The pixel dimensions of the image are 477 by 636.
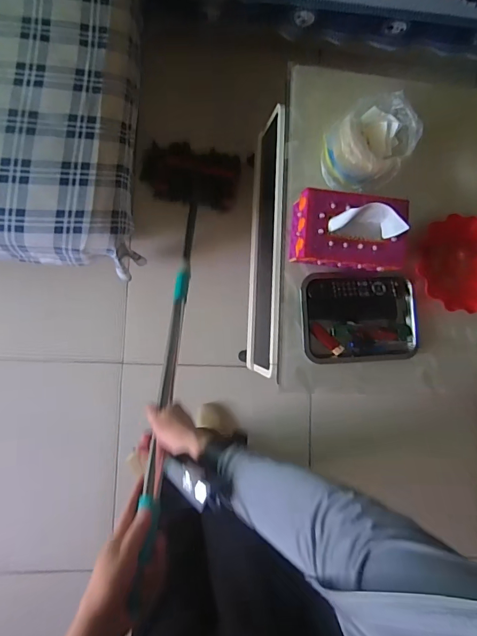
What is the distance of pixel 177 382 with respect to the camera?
1265mm

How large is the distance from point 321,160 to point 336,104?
0.460ft

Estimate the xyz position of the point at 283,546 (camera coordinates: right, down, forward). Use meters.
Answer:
(0.040, 0.212, 0.403)

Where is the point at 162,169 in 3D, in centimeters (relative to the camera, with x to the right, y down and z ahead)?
(-24.2, -47.1, 124.6)

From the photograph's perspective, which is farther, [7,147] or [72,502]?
[72,502]

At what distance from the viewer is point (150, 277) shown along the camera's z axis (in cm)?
136.5

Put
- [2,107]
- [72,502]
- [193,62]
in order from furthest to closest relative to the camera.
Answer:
[72,502]
[193,62]
[2,107]

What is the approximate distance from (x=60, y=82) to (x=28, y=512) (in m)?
1.409

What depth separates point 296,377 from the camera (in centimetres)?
87.9

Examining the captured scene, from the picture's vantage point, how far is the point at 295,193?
0.874 m

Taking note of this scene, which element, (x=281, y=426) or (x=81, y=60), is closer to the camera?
(x=81, y=60)

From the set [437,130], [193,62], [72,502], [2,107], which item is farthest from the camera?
[72,502]

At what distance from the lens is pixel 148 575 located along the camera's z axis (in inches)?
18.57

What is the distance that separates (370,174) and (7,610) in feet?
5.660

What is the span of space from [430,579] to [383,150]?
0.786 meters

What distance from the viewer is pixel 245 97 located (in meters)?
1.286

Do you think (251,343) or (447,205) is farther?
(251,343)

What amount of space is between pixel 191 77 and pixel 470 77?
0.969 metres

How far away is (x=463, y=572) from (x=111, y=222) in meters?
0.815

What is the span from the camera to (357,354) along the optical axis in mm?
896

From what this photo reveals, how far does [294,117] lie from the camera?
884mm

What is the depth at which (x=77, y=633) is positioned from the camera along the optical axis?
0.405 m

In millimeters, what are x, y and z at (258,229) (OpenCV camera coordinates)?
(54, -267, 1211)
